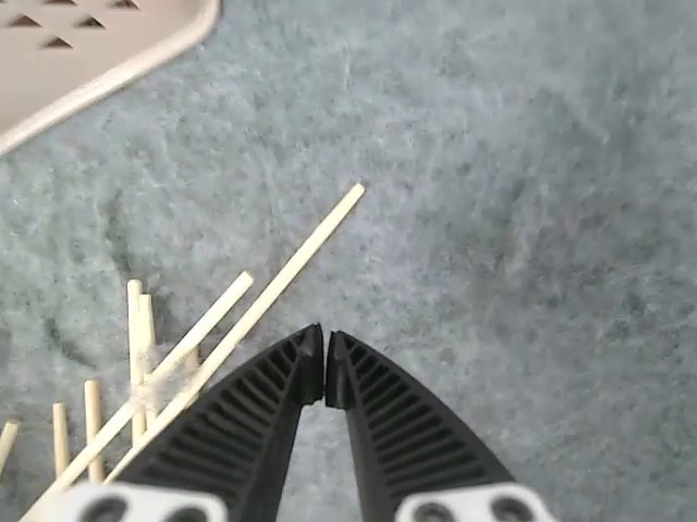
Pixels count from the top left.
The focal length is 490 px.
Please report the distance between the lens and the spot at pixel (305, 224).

roughly 201 mm

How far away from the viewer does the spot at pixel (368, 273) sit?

roughly 194 mm

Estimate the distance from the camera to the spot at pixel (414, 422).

roughly 96 mm

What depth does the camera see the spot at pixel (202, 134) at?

roughly 215 mm

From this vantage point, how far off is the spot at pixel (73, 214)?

roughly 223 mm

